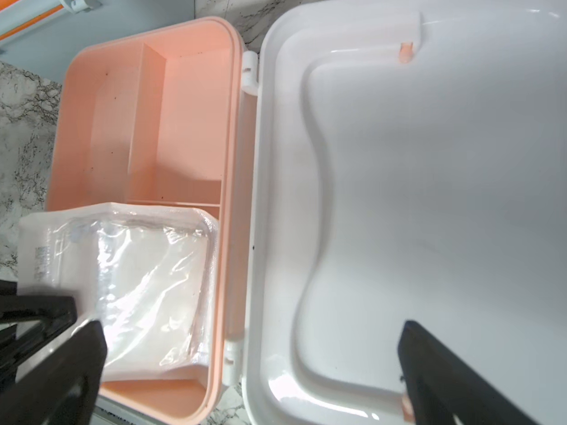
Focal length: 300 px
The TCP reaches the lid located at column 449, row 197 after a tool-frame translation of 4 in right, 0 in up and 3 in forward.
